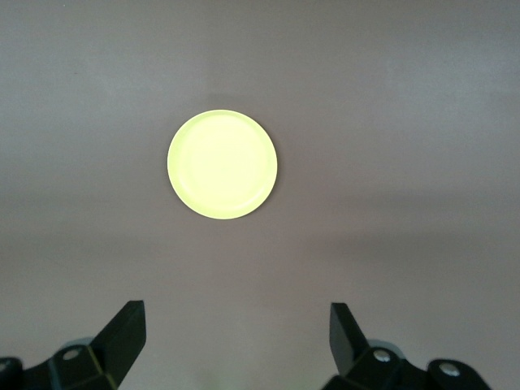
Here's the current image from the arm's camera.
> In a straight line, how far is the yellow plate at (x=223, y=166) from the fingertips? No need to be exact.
40 centimetres.
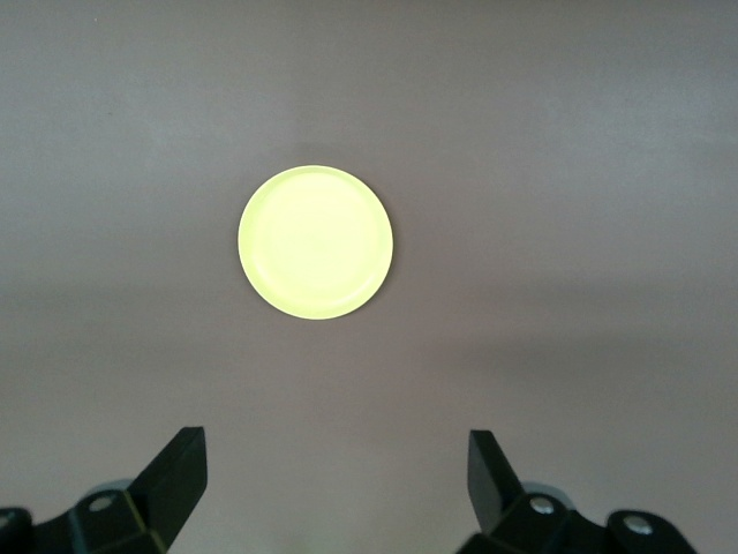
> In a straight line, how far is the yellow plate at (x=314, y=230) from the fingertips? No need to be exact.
40 centimetres.
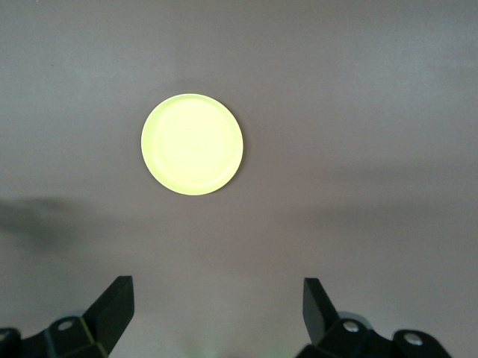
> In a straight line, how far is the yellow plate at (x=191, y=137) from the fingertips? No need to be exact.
40 centimetres.
